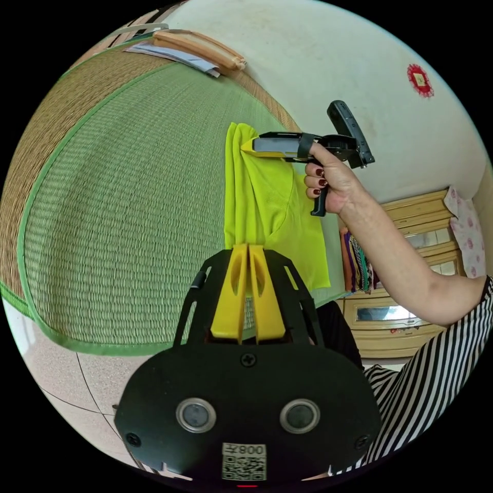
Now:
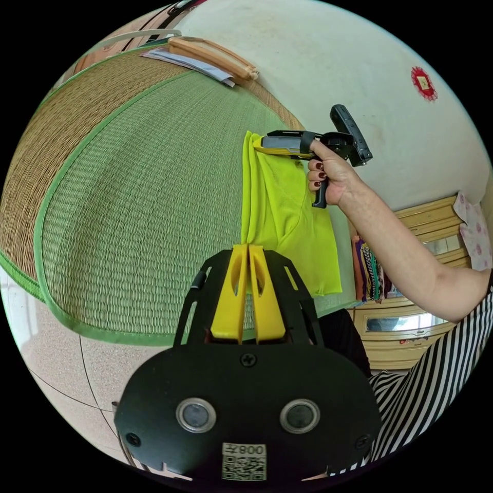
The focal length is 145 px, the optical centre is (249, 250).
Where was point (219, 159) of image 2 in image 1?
[198, 154]
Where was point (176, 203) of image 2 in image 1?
[151, 206]
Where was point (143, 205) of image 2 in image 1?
[116, 211]
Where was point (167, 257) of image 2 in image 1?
[143, 265]
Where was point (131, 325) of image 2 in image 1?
[115, 337]
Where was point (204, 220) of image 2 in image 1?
[181, 222]
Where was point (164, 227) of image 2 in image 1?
[138, 234]
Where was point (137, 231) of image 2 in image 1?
[111, 241]
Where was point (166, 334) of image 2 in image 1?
[149, 343]
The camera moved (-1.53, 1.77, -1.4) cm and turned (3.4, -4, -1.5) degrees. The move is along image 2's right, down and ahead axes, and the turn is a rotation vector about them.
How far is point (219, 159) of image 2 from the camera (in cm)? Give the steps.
Match in image 1: (198, 154)
Lens distortion: too large to triangulate
Estimated depth ≈ 29.4 cm
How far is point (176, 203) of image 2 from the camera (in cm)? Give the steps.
Match in image 1: (151, 206)
Lens distortion: too large to triangulate
Estimated depth ≈ 21.1 cm
